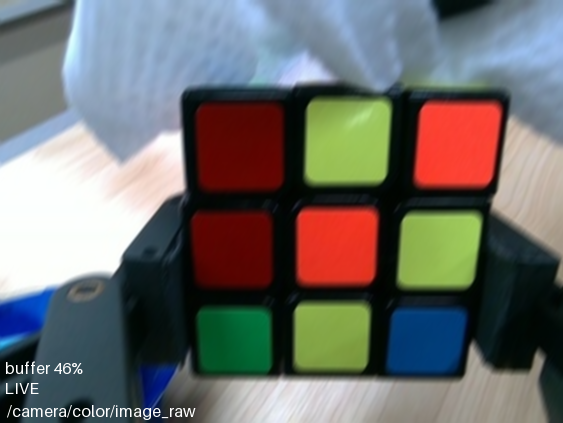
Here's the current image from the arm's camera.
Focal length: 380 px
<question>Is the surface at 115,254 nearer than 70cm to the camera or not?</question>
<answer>yes</answer>
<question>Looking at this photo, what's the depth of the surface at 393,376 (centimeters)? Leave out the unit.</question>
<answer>8.2</answer>
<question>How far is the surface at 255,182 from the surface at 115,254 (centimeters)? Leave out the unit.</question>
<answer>22.7</answer>
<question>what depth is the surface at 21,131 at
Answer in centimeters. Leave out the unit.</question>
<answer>136.9</answer>
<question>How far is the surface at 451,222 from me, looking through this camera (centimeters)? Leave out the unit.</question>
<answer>7.5</answer>
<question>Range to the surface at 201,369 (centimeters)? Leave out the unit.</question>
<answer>8.3</answer>
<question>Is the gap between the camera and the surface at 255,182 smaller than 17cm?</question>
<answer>yes</answer>
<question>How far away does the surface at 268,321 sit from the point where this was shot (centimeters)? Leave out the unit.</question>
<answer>8.0</answer>
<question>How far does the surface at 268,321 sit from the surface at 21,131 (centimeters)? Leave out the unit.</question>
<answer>162.6</answer>
